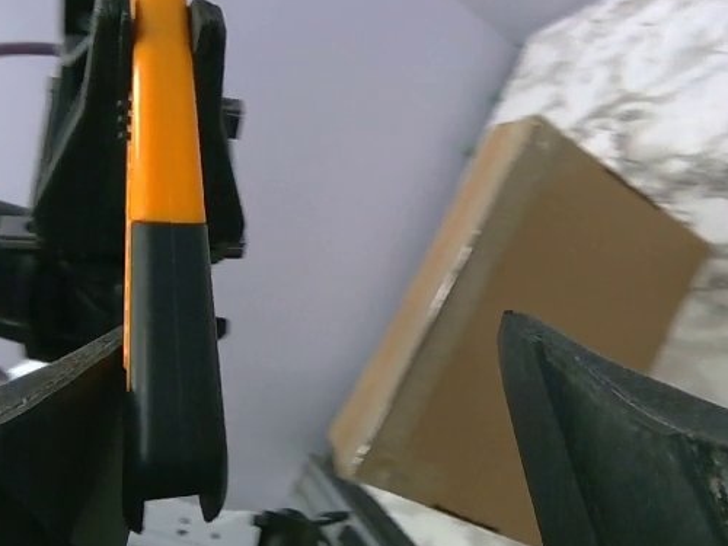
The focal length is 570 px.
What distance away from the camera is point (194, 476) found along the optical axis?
94 millimetres

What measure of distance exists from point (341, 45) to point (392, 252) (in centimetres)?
32.3

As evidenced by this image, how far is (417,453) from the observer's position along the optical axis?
36.9 centimetres

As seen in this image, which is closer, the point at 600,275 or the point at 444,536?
the point at 600,275

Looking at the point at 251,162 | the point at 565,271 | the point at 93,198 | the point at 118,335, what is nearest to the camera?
the point at 118,335

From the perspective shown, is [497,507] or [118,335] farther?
[497,507]

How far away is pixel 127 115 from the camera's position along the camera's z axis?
14.7cm

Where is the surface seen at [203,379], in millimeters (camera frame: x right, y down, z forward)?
(-28, 19, 101)

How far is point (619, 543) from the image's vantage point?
0.083 meters

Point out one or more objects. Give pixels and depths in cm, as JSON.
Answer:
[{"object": "box", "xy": [574, 259], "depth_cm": 38.7}]

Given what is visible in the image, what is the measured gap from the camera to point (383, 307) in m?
0.892

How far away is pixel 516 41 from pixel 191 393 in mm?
973

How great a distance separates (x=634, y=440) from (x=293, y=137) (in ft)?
2.616

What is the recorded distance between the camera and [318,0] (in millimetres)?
832

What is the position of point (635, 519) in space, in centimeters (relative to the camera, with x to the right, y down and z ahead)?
(3.7, 3.3, 7.8)

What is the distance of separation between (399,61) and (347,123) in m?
0.133

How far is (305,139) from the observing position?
83.6 centimetres

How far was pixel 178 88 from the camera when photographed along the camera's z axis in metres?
0.128
